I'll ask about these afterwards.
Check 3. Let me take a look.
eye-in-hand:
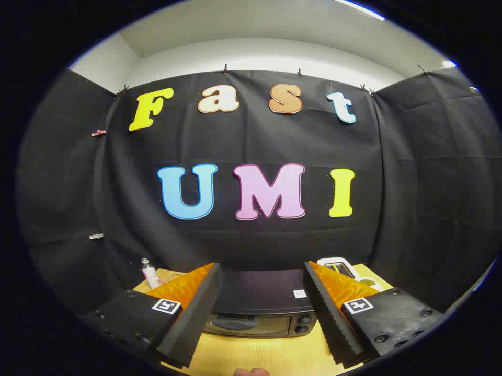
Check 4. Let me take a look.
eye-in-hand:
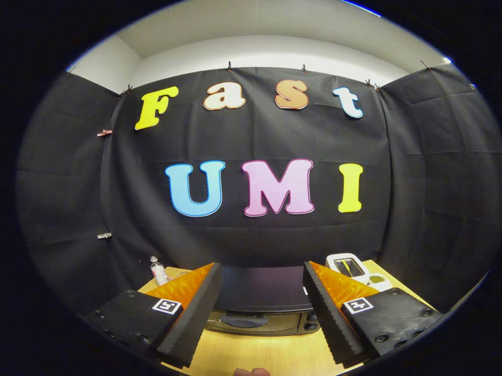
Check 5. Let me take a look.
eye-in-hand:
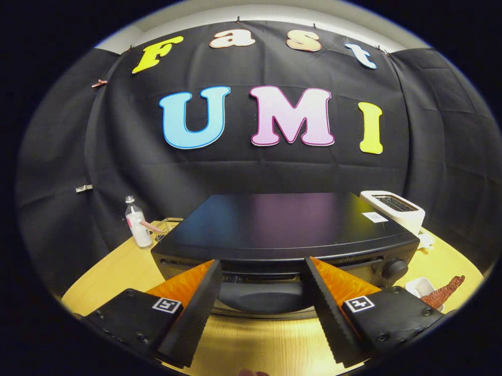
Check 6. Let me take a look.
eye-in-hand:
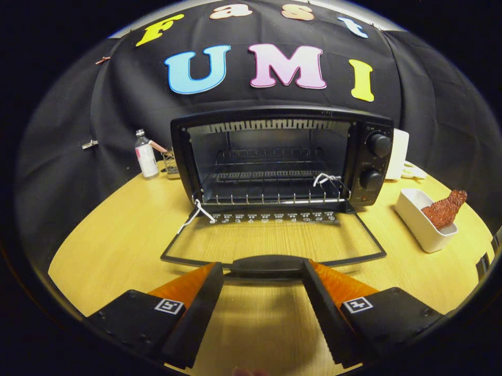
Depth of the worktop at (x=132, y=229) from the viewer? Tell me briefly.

10.5 inches from the camera.

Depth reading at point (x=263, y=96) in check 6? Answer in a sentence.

The depth is 25.7 inches.

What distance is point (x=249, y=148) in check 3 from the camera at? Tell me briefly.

33.8 inches.

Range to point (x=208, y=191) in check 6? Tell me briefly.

About 12.2 inches.

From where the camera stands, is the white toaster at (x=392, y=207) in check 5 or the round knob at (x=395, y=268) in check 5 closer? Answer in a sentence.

The round knob is closer.

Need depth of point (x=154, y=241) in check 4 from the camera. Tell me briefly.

About 32.0 inches from the camera.

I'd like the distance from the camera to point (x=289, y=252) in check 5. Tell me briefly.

About 6.0 inches from the camera.

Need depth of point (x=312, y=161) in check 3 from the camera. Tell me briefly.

Estimated at 34.8 inches.

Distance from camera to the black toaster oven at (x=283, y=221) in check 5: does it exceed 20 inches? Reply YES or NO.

NO

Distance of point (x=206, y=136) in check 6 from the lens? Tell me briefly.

Around 11.9 inches.

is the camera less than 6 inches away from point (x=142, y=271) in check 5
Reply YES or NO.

NO

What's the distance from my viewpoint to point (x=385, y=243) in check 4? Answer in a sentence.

Point (x=385, y=243) in check 4 sits about 33.0 inches away.

